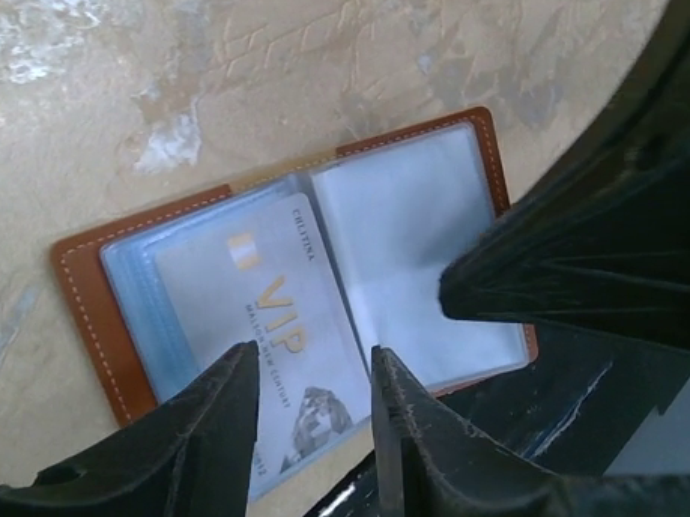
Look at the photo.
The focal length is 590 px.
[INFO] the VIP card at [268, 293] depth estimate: 19.0cm
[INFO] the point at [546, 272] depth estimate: 16.6cm
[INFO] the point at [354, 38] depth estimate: 21.8cm
